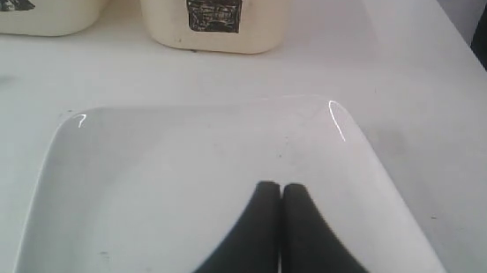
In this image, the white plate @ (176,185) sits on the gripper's left.
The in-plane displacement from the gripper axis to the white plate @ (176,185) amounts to 78 mm to the left and 109 mm down.
